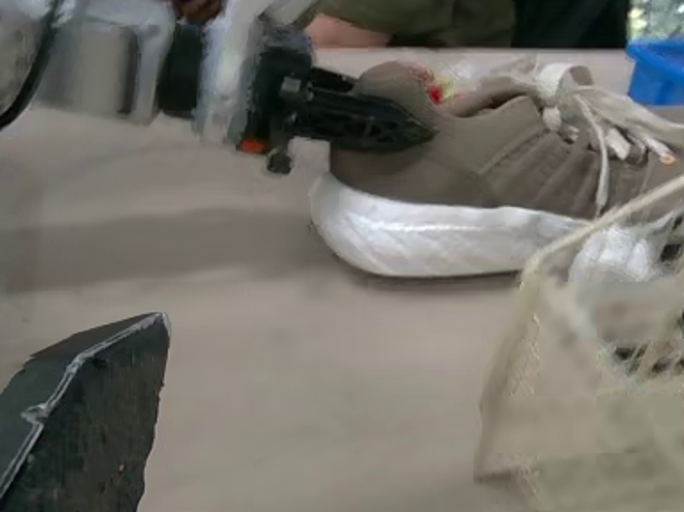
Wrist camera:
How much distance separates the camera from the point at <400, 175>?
0.359 m

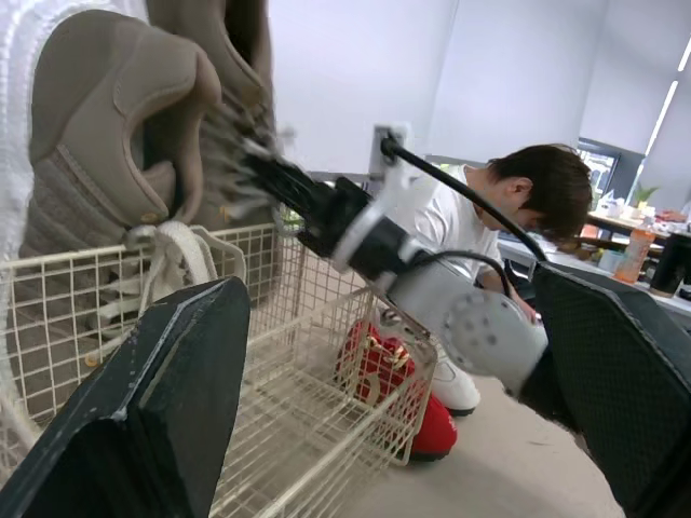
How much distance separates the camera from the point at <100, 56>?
0.189 m

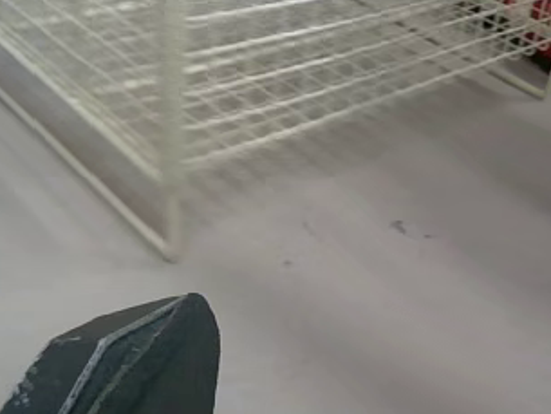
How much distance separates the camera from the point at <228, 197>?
0.271 m

